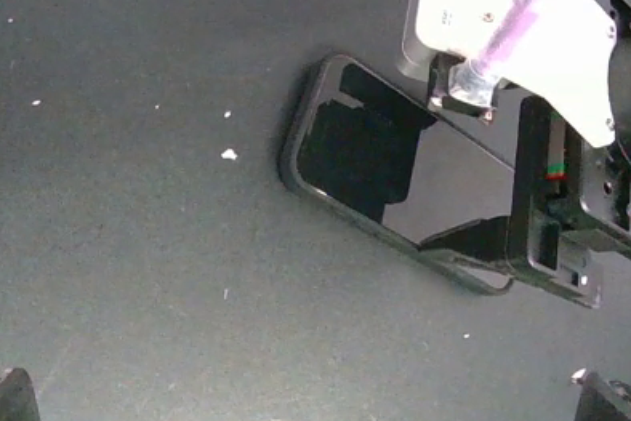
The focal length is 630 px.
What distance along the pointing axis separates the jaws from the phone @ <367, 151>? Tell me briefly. The approach depth from the fingertips to the phone @ <367, 151> is about 8.5 in.
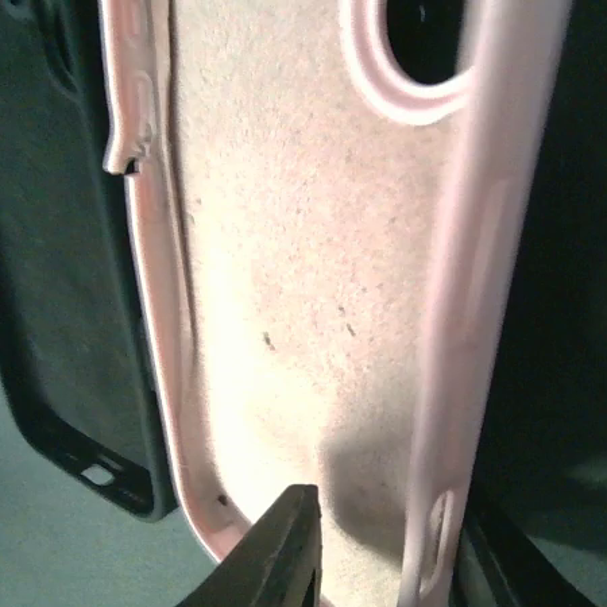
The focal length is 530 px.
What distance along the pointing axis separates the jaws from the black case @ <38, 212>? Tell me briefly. The approach depth from the fingertips to the black case @ <38, 212> is about 2.2 in.
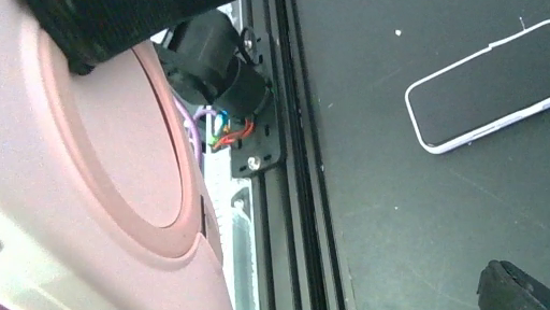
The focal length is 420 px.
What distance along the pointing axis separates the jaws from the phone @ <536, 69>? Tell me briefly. The approach depth from the fingertips to the phone @ <536, 69> is about 10.8 in.
